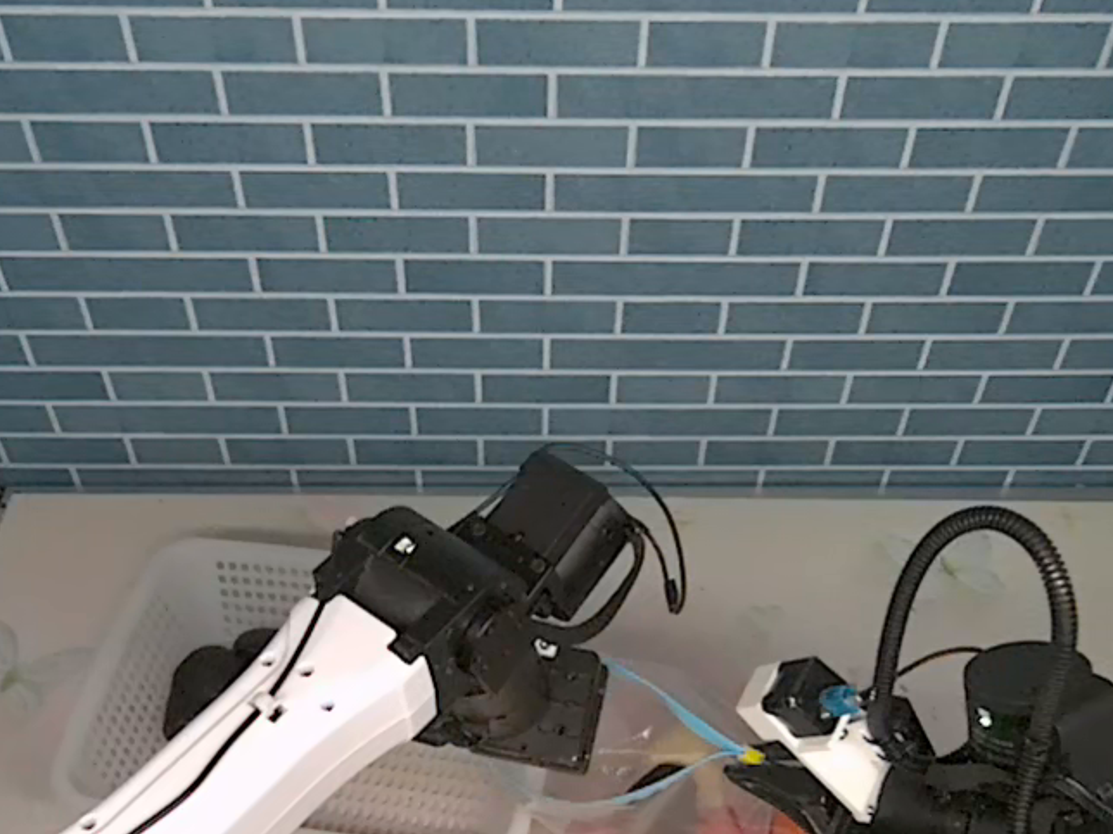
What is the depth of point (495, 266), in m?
1.076
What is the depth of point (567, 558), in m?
0.619
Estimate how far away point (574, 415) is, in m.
1.200
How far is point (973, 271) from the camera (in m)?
1.080
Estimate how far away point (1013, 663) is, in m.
0.604
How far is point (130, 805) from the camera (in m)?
0.481
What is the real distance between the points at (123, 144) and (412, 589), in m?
0.630
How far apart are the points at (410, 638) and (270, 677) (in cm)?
5.8
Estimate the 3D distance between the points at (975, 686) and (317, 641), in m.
0.306
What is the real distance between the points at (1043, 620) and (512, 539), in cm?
23.8
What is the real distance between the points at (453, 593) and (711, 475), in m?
0.764
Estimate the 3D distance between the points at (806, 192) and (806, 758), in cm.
55.8
